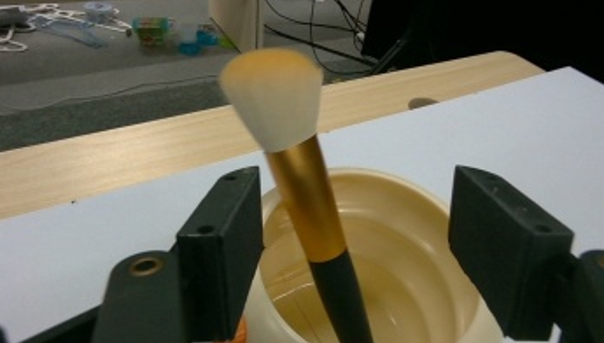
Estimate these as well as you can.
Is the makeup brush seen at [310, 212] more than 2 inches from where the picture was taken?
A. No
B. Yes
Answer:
B
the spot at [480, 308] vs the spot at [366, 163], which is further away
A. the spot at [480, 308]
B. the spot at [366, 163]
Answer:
B
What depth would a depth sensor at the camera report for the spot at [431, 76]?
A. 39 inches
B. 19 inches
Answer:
B
